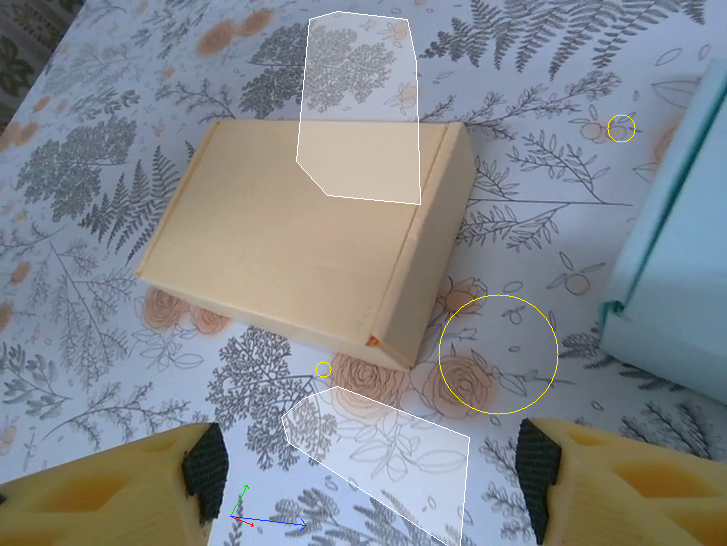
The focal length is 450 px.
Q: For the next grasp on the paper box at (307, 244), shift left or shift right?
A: Going by the photo, left.
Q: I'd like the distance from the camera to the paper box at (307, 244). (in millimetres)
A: Somewhere near 192 mm.
